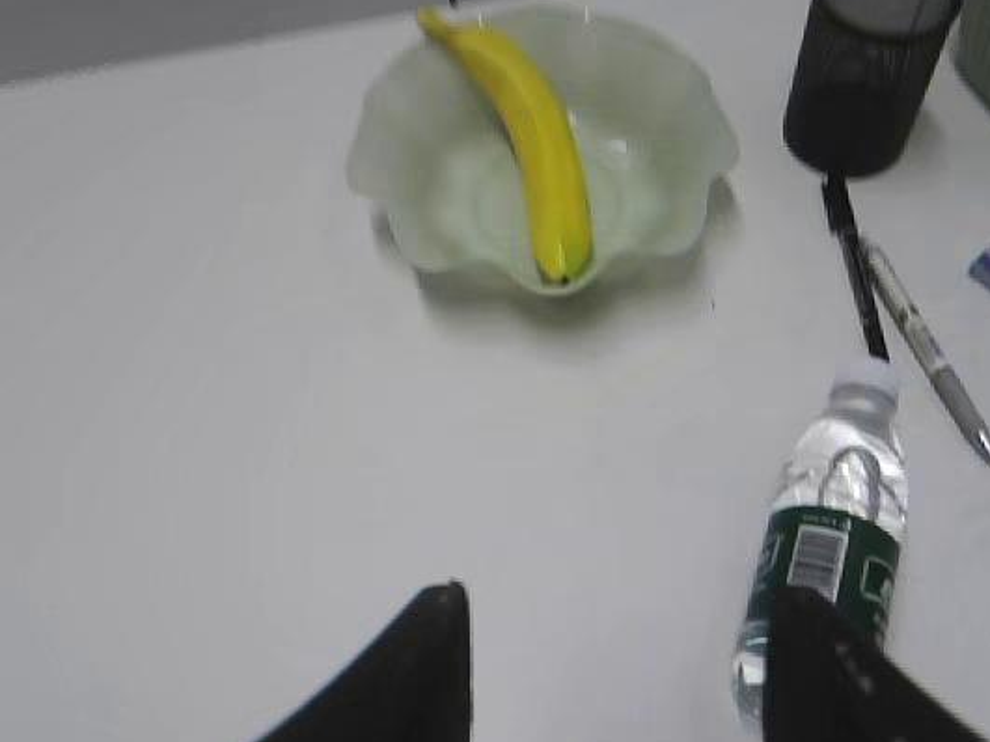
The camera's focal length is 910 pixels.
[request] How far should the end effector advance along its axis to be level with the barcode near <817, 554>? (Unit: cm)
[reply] 24.0 cm in the pointing direction.
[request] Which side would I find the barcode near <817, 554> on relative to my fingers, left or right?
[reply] right
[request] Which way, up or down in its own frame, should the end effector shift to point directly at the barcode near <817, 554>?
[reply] Go down.
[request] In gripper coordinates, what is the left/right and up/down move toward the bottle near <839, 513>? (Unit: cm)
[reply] Go 10.1 cm right and 11.1 cm down.
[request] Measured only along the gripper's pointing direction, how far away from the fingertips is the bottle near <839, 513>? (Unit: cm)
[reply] 25.5 cm ahead.
